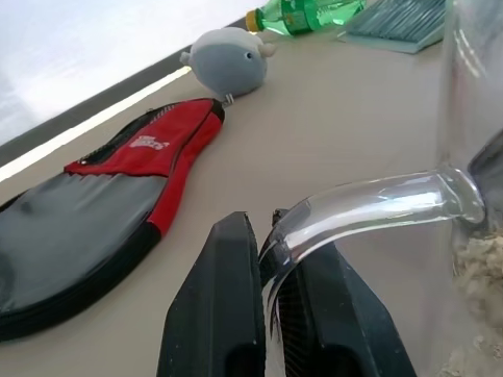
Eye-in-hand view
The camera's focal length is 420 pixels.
Q: The grey toy: how wide, in meters?
A: 0.08 metres
Q: depth of the grey toy
In meters, please.
A: 0.41 metres
